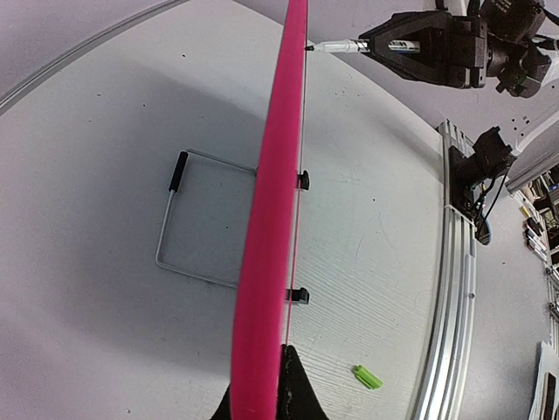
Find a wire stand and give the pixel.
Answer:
(182,171)

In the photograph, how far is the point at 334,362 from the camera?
306 millimetres

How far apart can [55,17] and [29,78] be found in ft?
0.354

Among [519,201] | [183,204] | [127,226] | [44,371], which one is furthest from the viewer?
[519,201]

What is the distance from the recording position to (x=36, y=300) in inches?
8.65

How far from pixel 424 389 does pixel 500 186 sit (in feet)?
2.070

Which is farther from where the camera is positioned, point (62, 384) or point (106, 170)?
point (106, 170)

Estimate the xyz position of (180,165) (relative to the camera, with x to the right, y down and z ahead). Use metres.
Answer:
(-0.110, -0.047, 0.346)

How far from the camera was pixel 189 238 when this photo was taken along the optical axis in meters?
0.316

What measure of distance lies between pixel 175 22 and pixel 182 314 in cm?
53.8

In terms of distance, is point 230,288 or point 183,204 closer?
point 230,288

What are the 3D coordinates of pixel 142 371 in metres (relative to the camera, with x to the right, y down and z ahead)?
(-0.122, 0.158, 0.233)

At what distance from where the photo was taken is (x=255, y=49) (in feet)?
1.775

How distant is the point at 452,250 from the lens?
467mm

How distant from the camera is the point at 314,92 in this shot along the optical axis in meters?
0.538

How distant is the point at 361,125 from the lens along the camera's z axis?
1.777ft

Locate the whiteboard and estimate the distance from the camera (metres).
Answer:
(206, 223), 0.332 metres

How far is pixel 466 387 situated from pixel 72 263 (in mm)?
572

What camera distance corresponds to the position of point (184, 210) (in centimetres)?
32.9
